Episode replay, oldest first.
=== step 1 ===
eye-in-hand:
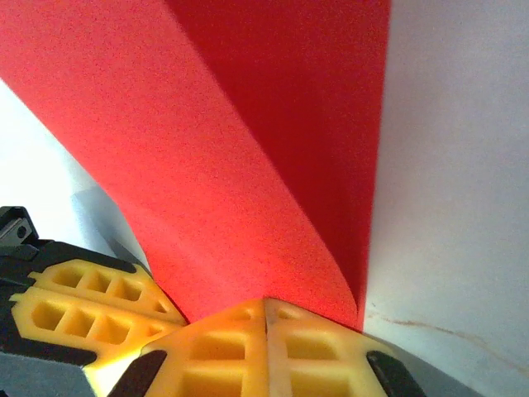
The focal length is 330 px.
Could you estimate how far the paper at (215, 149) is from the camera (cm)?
From the viewpoint of this photo, the paper at (215, 149) is 7.3 centimetres away.
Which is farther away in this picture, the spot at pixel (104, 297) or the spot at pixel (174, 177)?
As for the spot at pixel (104, 297) and the spot at pixel (174, 177), the farther away is the spot at pixel (104, 297).
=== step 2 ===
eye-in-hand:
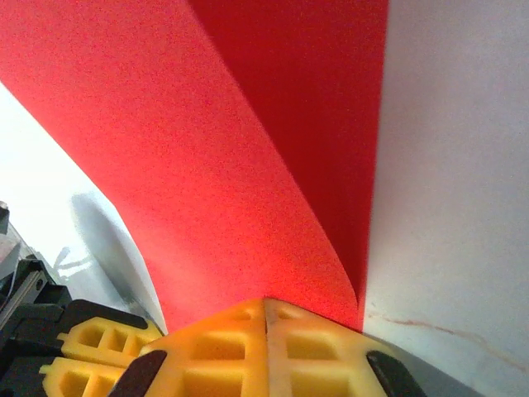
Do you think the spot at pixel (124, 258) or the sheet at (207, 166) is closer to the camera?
Looking at the spot at pixel (124, 258) and the sheet at (207, 166), the camera sits closer to the sheet at (207, 166).
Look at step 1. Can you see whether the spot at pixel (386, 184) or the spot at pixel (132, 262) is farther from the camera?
Of the two, the spot at pixel (386, 184) and the spot at pixel (132, 262), the farther is the spot at pixel (132, 262).
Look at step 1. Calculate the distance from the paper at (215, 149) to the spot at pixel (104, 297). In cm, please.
The segment joining the paper at (215, 149) and the spot at pixel (104, 297) has a length of 9.4 centimetres.
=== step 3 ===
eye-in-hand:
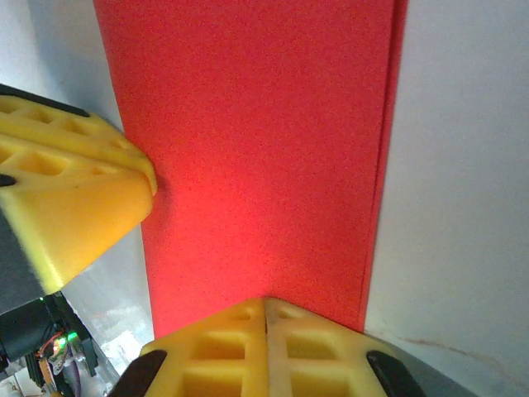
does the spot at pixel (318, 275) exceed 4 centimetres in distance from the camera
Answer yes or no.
yes
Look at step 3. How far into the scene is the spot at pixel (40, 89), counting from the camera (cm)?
From where the picture was taken, the spot at pixel (40, 89) is about 18.1 centimetres away.
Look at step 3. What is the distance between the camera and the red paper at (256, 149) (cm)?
Seen from the camera, the red paper at (256, 149) lies at a depth of 7.5 centimetres.
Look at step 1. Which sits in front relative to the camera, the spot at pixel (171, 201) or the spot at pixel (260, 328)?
In the depth comparison of the spot at pixel (171, 201) and the spot at pixel (260, 328), the closer one is the spot at pixel (260, 328).
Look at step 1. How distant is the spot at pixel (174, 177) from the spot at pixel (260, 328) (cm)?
In the real scene, the spot at pixel (260, 328) and the spot at pixel (174, 177) are separated by 4.5 centimetres, point to point.
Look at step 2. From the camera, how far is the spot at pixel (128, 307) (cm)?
As far as I can tell, the spot at pixel (128, 307) is 20.8 centimetres from the camera.
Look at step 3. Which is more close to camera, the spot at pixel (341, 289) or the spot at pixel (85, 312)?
Looking at the spot at pixel (341, 289) and the spot at pixel (85, 312), what sits nearer the lens is the spot at pixel (341, 289).
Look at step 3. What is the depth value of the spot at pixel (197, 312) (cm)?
Along the camera's viewing axis, the spot at pixel (197, 312) is 12.6 centimetres out.
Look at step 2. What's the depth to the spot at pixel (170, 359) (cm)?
The image puts the spot at pixel (170, 359) at a depth of 6.1 centimetres.
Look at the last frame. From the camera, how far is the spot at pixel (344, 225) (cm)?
The z-distance from the camera to the spot at pixel (344, 225) is 6.5 centimetres.
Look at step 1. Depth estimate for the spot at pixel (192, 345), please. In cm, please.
The distance from the camera to the spot at pixel (192, 345) is 6.8 centimetres.
